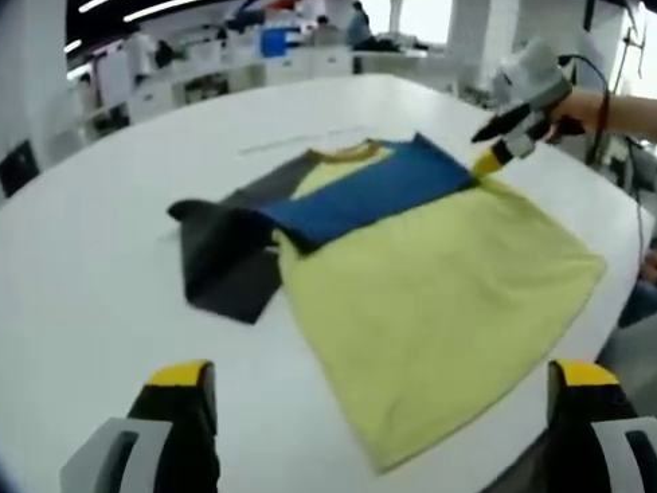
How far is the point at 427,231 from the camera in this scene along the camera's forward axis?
30.9 centimetres

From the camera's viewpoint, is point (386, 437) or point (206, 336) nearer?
point (386, 437)

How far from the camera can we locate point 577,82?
52.9cm

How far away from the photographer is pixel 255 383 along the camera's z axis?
0.20 meters

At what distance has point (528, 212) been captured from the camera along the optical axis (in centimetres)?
33.3

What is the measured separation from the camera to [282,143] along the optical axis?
1.698ft

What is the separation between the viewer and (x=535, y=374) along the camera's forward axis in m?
0.17

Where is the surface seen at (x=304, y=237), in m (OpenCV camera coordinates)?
(-0.025, -0.010, 0.297)

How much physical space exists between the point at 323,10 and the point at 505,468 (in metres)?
6.82

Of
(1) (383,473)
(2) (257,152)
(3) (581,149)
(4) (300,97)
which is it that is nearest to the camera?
(1) (383,473)

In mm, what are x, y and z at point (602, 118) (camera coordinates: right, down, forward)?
(301, -150, 185)

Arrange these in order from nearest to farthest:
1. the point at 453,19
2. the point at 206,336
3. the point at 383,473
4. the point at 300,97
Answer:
the point at 383,473, the point at 206,336, the point at 300,97, the point at 453,19

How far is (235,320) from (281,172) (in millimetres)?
254

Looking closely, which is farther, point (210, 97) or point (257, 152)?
point (210, 97)

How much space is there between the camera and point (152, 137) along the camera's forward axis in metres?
0.65

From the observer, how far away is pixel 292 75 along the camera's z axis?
2.07 metres

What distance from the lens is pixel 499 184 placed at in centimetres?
37.9

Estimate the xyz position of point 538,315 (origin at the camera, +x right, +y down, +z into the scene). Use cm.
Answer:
(19.8, 6.8, 21.4)

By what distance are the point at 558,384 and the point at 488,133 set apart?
37.1 cm

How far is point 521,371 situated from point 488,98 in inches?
148.47

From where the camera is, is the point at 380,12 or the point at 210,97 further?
the point at 380,12

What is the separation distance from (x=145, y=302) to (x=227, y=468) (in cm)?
18.6

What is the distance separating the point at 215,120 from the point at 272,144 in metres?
0.30
